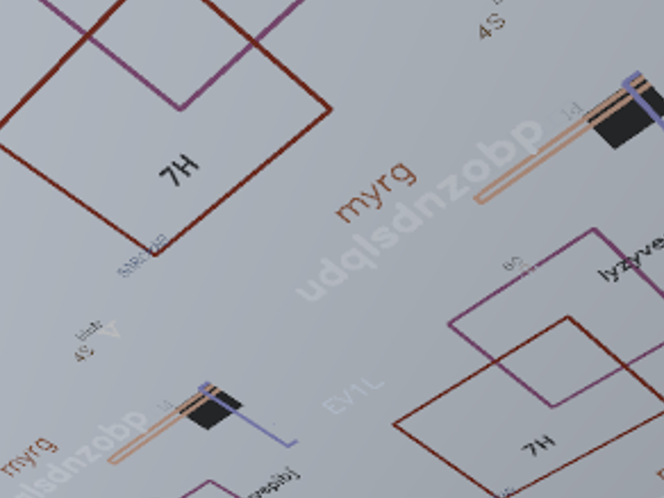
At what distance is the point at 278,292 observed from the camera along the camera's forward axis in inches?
6.38

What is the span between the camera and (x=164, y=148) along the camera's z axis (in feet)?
0.478

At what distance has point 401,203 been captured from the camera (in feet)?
0.499

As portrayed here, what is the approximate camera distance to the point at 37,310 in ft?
0.536
